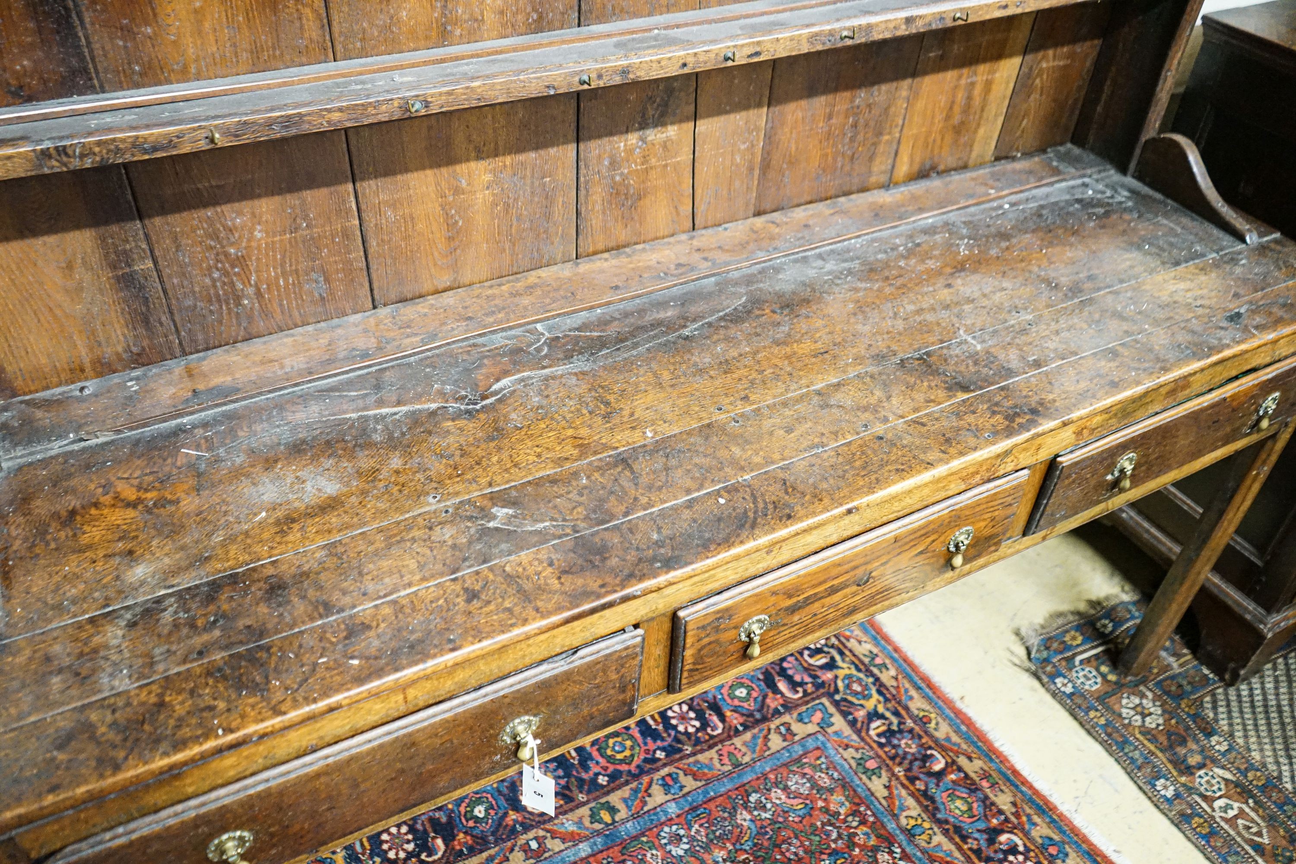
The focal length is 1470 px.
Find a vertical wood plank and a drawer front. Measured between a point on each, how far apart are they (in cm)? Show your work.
Vertical wood plank: pixel (254, 236), depth ≈ 149.7 cm
Drawer front: pixel (839, 583), depth ≈ 151.1 cm
Difference across the image ≈ 69.7 cm
Depth difference = 151.1 − 149.7 = 1.4 cm
Distance = √(difference across the image² + depth difference²) = √(69.7² + 1.4²) = 69.7 cm
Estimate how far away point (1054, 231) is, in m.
1.847
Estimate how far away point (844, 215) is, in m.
1.844
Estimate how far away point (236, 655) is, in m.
1.272
